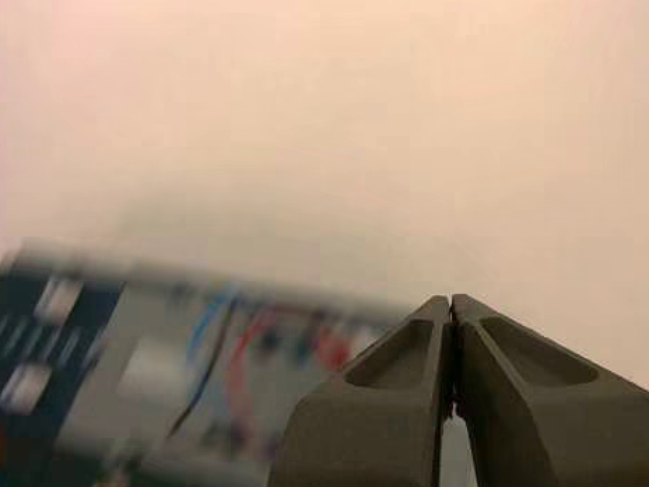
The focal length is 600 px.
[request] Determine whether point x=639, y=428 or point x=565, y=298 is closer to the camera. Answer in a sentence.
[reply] Of point x=639, y=428 and point x=565, y=298, the one in front from the camera's view is point x=639, y=428.
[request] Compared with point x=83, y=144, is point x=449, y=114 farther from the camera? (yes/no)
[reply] no
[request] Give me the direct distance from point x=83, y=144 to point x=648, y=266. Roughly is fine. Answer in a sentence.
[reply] Measured point to point, point x=83, y=144 and point x=648, y=266 are 42 centimetres apart.
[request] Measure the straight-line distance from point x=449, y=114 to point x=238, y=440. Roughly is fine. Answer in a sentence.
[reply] Point x=449, y=114 and point x=238, y=440 are 24 centimetres apart.
